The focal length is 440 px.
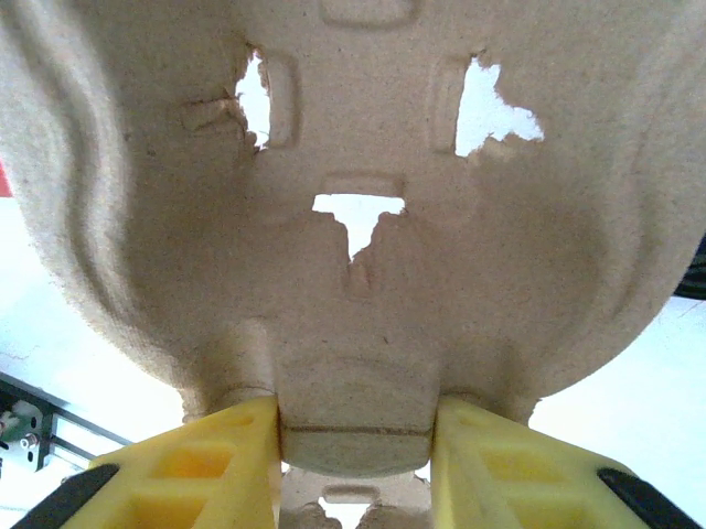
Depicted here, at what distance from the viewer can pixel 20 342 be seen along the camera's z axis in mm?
395

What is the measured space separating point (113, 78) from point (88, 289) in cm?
3.4

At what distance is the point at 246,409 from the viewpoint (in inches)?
3.28

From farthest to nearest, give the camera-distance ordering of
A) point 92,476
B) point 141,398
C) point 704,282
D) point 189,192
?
point 141,398
point 704,282
point 189,192
point 92,476

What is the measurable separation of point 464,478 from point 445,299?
1.57 inches

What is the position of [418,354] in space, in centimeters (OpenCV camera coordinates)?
(1.3, 1.7, 8.2)

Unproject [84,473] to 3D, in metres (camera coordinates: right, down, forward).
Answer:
(-0.038, 0.030, 0.062)

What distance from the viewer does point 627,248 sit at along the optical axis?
0.074 meters

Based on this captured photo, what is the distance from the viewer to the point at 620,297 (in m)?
0.075

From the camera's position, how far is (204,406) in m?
0.086

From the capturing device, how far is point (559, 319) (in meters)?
0.082

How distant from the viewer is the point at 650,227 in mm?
71

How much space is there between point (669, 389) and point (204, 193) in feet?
0.888

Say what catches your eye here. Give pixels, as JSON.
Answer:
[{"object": "pulp cup carrier", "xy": [353, 220]}]

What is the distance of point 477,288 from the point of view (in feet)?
0.310

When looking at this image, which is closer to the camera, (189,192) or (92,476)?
(92,476)

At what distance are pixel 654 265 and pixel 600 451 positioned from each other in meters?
0.233

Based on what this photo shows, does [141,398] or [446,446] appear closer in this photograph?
[446,446]
